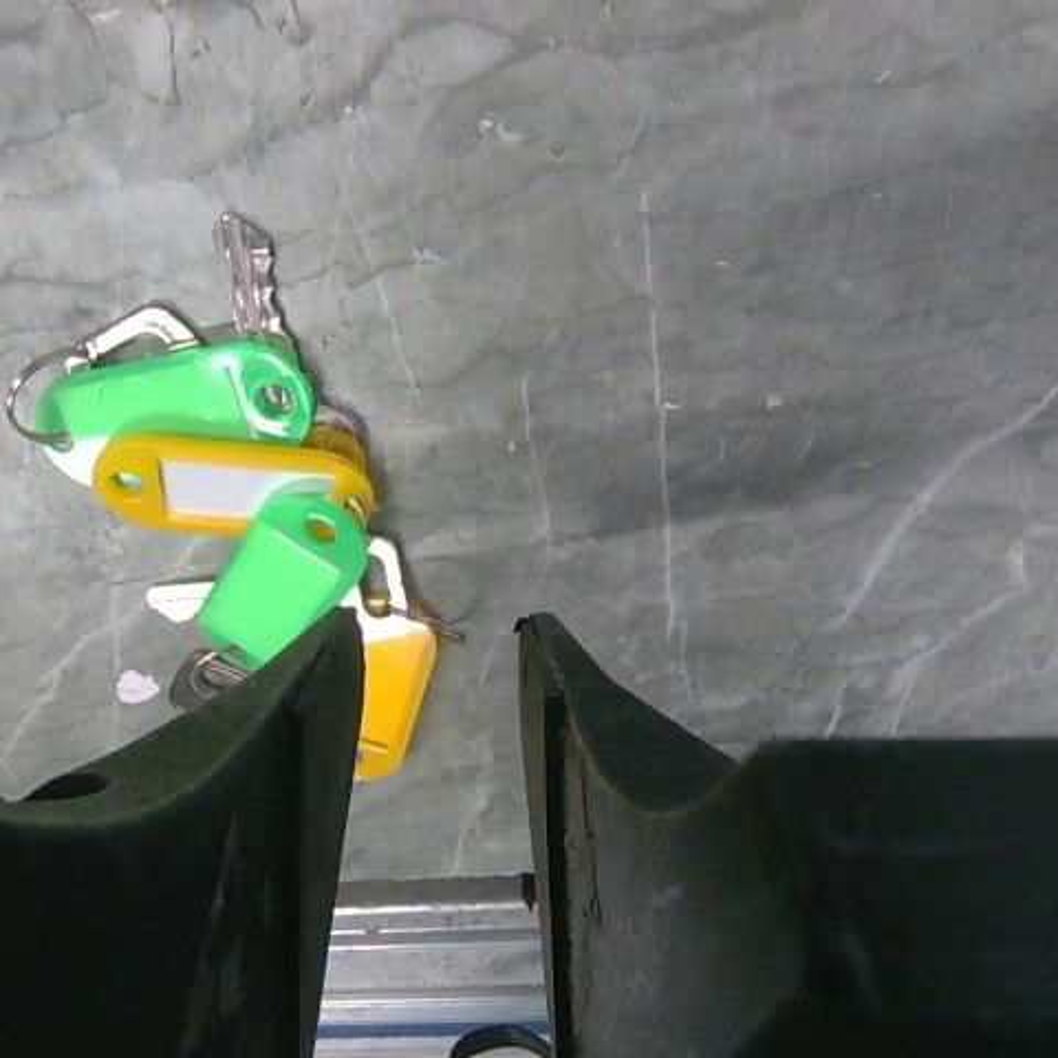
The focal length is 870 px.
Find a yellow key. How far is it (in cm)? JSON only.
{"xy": [157, 479], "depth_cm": 15.2}
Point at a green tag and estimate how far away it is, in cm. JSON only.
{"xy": [298, 560], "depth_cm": 15.9}
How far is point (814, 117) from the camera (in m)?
0.126
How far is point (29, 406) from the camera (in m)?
0.154
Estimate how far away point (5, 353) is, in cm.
14.9
